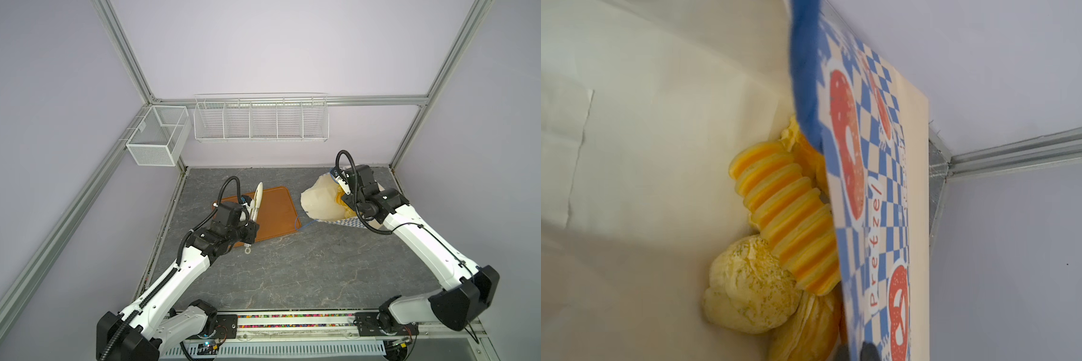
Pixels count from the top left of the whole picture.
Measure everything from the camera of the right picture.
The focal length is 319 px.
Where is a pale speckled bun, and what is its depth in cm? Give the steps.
Position in the image: (750, 294)
Opposite edges: (717, 257), (773, 328)
Size in the image = sqrt((773 - 717)^2 + (328 - 257)^2) = 90 px
Actual size ≈ 7.8 cm
Distance = focal length * actual size / size in the image = 319 * 7.8 / 90 = 27.6 cm
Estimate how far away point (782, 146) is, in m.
0.312
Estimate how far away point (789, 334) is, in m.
0.286
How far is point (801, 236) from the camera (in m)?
0.278
